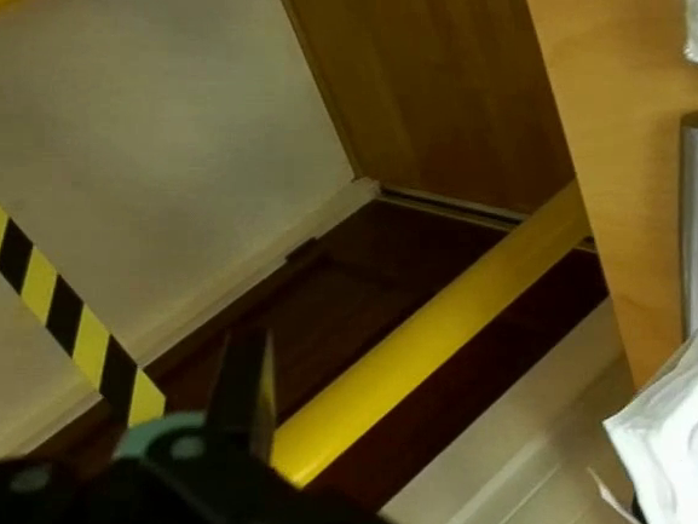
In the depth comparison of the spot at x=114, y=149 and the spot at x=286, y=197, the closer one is the spot at x=114, y=149.
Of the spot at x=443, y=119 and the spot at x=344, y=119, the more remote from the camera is the spot at x=344, y=119.
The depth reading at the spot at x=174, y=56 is 1.96 metres.
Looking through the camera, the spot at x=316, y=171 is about 2.29 metres away.
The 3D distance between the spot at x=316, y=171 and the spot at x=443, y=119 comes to 0.47 metres.
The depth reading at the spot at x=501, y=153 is 1.84 metres.
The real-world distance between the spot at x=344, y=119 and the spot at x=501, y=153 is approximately 0.54 metres.
